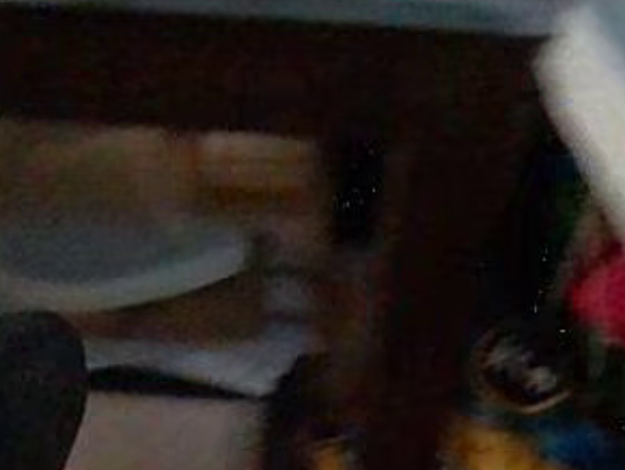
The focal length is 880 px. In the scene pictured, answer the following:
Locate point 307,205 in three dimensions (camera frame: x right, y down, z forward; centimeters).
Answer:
(-0.6, -3.1, 99.1)

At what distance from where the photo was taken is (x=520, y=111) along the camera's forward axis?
456 mm

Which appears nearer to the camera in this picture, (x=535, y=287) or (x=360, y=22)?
(x=360, y=22)

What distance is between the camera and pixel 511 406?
858 mm

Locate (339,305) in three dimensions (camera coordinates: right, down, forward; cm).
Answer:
(2.8, 7.4, 91.3)

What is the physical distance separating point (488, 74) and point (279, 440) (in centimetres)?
59.7

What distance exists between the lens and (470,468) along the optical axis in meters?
0.835

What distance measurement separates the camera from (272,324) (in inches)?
34.90

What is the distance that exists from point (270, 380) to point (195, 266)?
14.5 centimetres

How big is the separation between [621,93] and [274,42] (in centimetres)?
16.6

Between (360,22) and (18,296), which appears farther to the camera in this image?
(18,296)

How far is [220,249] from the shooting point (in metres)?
0.919

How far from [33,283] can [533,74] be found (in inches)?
22.93

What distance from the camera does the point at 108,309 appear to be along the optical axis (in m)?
0.875

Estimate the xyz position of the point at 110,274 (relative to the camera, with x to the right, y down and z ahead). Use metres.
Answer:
(-0.202, 0.041, 0.878)

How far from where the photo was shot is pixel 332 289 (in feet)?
3.041

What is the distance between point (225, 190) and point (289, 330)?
19.6 centimetres

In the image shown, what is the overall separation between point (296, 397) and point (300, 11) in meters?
0.553

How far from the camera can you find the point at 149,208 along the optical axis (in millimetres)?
954

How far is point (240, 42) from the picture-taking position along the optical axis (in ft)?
1.447
